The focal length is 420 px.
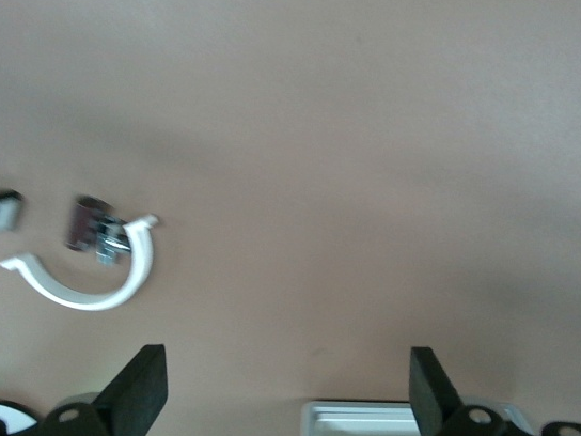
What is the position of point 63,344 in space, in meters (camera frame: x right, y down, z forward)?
(-0.307, 0.171, 0.577)

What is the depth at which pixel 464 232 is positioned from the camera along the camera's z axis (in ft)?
1.552

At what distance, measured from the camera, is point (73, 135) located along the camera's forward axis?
477 millimetres

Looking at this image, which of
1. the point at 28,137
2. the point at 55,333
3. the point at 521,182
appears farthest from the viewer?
the point at 55,333

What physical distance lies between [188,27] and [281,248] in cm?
26.1

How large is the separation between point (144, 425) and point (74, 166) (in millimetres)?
429

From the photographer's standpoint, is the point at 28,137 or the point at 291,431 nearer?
the point at 28,137

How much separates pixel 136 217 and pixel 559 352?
1.838ft

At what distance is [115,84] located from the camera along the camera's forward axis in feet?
1.490

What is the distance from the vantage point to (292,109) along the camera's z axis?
1.459ft

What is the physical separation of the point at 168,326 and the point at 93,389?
16.1 cm

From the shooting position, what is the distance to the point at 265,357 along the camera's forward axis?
55.5 cm

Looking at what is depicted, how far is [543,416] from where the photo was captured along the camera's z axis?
0.551m

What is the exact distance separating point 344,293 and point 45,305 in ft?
1.281

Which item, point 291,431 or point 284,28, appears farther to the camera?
point 291,431

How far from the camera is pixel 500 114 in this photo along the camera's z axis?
425 mm

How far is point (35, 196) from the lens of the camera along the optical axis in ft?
1.664

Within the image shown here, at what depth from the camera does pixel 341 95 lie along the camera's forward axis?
0.435 meters

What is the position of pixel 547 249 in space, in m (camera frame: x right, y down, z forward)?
(0.304, 0.037, 0.471)

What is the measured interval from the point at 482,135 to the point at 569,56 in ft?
0.369

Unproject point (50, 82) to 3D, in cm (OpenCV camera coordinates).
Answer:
(-26.0, -14.7, 46.0)

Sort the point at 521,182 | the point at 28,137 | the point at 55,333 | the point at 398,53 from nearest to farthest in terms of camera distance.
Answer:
1. the point at 398,53
2. the point at 521,182
3. the point at 28,137
4. the point at 55,333

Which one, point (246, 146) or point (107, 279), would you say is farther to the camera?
point (107, 279)
